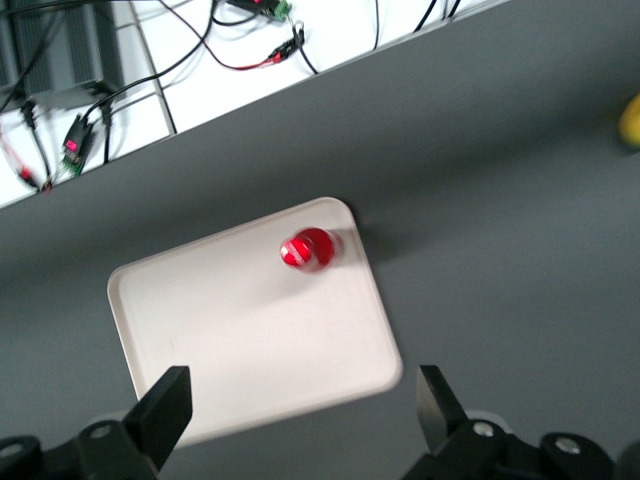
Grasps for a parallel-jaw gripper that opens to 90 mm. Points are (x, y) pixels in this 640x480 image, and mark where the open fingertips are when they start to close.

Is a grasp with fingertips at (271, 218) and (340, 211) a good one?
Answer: No

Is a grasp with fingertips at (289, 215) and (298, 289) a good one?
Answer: Yes

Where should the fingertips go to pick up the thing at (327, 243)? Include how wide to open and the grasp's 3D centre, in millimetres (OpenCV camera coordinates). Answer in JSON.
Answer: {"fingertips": [[287, 230], [326, 271]], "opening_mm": 64, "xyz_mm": [-20, 12, 442]}

